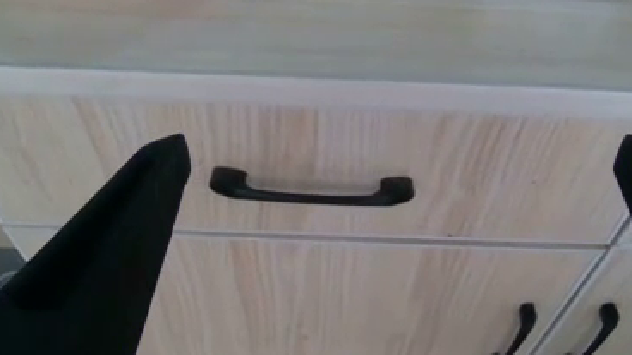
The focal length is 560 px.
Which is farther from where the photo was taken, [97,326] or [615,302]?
[615,302]

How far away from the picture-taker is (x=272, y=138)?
350mm

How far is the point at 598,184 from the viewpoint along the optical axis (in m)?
0.36

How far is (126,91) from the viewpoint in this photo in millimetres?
326

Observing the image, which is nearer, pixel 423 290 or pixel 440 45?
pixel 440 45

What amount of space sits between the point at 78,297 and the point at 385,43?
0.909ft

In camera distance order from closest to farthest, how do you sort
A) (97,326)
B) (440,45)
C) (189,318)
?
1. (97,326)
2. (440,45)
3. (189,318)

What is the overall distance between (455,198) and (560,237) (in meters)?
0.10

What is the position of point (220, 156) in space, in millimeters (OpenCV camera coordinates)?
(-58, -13, 365)

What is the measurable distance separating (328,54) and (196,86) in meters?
0.08

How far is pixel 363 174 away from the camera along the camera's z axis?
0.37 metres

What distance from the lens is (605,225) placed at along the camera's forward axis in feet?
1.30

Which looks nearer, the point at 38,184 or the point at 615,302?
the point at 38,184

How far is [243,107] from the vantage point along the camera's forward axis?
0.33 metres

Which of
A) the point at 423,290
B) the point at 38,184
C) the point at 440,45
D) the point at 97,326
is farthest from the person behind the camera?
the point at 423,290

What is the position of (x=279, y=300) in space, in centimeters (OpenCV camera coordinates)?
(-2.9, 10.9, 50.1)

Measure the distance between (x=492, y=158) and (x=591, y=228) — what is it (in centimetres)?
11.7

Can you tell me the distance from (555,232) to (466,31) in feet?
0.56

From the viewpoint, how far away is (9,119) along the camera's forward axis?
352 mm

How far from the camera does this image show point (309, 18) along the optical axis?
350mm

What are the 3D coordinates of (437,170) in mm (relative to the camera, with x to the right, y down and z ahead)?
(81, -4, 363)

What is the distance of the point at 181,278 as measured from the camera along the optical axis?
48.0cm

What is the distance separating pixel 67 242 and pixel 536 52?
30.5 centimetres
